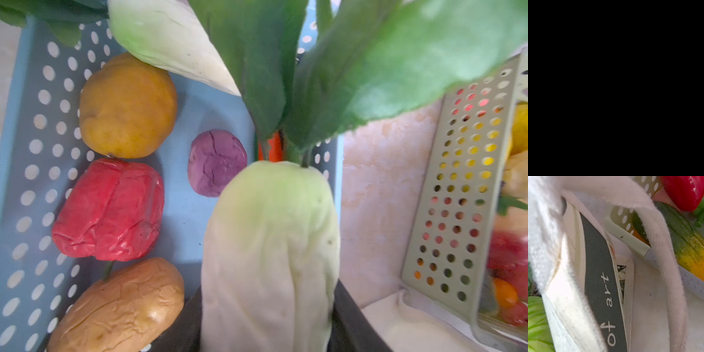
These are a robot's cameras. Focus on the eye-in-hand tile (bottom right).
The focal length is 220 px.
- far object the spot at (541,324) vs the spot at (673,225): the spot at (673,225)
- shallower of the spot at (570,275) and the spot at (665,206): the spot at (570,275)
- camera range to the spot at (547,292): 0.080 m
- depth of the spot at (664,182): 0.259 m
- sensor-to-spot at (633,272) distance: 0.302 m
